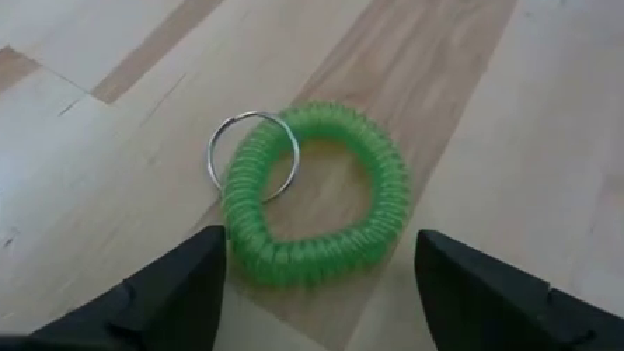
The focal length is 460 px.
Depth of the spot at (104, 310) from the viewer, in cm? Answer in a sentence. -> The spot at (104, 310) lies at roughly 6.5 cm from the camera.
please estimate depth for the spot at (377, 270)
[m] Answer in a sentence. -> The camera is separated from the spot at (377, 270) by 0.114 m.
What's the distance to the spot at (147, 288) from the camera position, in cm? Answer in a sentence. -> The distance between the lens and the spot at (147, 288) is 7.3 cm.
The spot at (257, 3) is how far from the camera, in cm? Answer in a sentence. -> The depth of the spot at (257, 3) is 16.1 cm.
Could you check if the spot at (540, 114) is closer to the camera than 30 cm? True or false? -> true
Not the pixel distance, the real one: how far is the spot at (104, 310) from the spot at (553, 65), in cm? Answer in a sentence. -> A string stretched from the spot at (104, 310) to the spot at (553, 65) would measure 15.9 cm.
